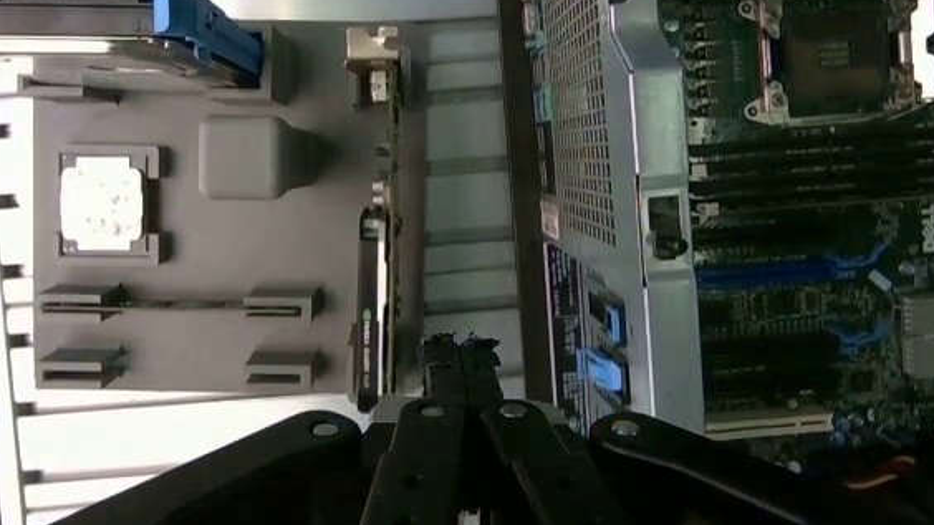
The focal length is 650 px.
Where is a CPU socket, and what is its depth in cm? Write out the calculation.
Position in the image: (833, 42)
Endpoints: (759, 57), (908, 50)
Apparent size = sqrt((908 - 759)**2 + (57 - 50)**2) = 149 px
True size ~ 8.0 cm
Distance from the camera = focal length * true size / apparent size = 650 * 8.0 / 149 = 34.9 cm
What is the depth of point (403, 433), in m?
0.099
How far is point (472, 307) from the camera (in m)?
0.373
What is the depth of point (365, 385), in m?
0.295
